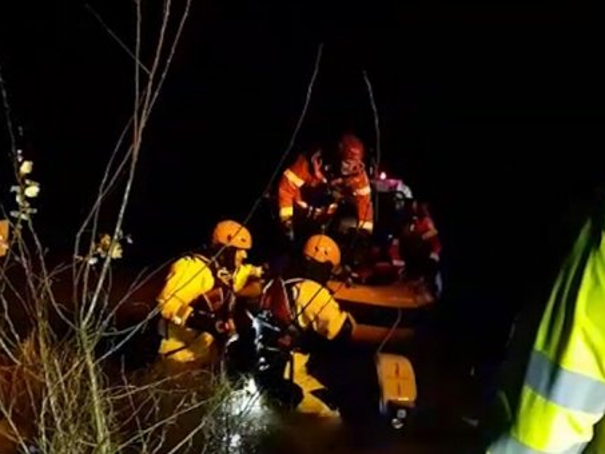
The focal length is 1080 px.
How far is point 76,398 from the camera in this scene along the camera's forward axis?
442 centimetres

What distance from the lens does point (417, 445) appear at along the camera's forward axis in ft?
19.7

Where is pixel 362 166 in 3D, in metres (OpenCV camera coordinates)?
(0.47, -0.48, 8.55)

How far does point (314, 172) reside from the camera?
8.73 metres

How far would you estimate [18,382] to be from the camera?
6047mm

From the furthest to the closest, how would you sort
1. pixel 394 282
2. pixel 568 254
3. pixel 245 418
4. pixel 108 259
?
pixel 394 282, pixel 245 418, pixel 108 259, pixel 568 254

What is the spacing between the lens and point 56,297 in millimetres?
9132

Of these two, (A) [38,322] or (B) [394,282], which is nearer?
(A) [38,322]

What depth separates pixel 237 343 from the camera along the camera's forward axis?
253 inches

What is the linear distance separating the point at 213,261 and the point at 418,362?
2011 mm

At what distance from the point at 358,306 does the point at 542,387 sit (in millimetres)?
6001

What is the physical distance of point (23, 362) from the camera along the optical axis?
16.2 feet

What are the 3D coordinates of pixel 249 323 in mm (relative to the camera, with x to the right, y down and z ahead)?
(-315, 571, 6399)

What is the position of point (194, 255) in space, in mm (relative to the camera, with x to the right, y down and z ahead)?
(-657, 174, 6606)

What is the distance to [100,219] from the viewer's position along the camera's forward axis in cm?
1305

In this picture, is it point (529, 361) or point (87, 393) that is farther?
point (87, 393)

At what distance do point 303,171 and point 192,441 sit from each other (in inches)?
131

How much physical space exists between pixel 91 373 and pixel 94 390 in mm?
97

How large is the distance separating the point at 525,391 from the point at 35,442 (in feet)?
12.5

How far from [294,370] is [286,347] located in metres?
0.21

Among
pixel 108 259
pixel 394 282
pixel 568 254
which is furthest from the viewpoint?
pixel 394 282

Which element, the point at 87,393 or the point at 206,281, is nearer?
the point at 87,393

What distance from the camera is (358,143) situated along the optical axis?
8477 millimetres
